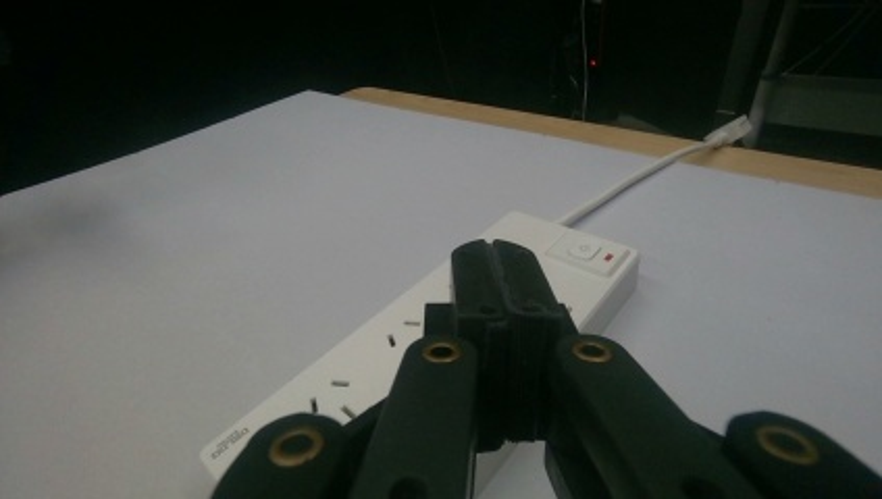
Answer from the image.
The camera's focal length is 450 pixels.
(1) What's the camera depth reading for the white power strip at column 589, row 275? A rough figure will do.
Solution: 9 inches
